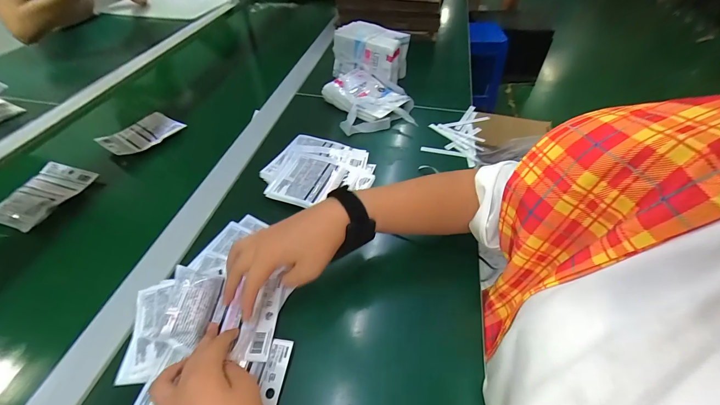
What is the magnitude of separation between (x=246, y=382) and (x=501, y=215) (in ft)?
0.973

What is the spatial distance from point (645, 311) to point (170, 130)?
2.357ft

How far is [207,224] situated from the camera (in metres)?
0.458

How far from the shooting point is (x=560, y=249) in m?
0.271

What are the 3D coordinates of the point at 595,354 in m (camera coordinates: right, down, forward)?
(0.147, 0.095, 0.192)

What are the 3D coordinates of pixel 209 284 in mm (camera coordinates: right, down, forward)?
(-177, 96, 361)

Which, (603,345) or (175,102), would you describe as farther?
(175,102)

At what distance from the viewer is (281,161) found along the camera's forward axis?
55.0cm

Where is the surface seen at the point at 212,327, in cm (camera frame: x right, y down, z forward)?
(-16.6, 14.0, 34.6)

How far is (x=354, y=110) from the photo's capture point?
63.6 cm

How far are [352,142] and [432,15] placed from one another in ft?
1.769

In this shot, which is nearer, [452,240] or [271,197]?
[452,240]

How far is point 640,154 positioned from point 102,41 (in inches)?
58.08

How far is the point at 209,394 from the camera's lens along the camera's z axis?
0.257 metres

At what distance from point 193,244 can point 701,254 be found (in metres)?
0.515

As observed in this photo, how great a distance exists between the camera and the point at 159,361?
1.093 ft

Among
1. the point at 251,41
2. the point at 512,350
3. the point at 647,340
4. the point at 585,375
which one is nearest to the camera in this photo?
the point at 647,340

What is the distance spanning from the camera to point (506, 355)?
0.269 meters

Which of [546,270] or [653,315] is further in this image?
[546,270]

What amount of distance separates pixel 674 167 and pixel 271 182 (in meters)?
0.472

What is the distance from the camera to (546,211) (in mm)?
263

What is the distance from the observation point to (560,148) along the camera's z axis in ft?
0.850

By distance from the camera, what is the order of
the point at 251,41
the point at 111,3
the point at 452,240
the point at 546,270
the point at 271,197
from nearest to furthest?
the point at 546,270
the point at 452,240
the point at 271,197
the point at 111,3
the point at 251,41
